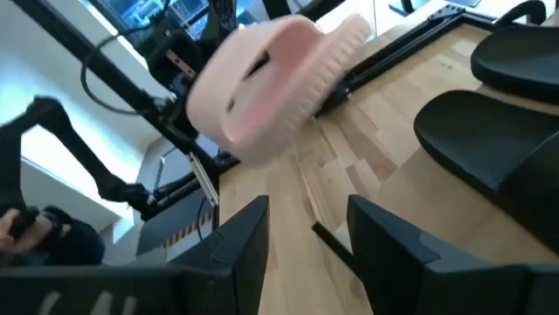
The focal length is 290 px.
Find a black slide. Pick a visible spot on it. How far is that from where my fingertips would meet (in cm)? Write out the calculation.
Where the fingertips would meet: at (311, 206), depth ≈ 10.9 cm
Black slide: at (490, 139), depth ≈ 25.7 cm
Forward = object depth − fingertip depth = 25.7 − 10.9 = 14.8 cm
Right of the fingertips ≈ 17.7 cm
Down from the fingertips ≈ -3.6 cm
Distance = √(forward² + right² + down²) = √(14.8² + 17.7² + (-3.6)²) = 23.4 cm
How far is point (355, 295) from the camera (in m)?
0.41
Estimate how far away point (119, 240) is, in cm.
289.4
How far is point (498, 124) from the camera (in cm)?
26.0
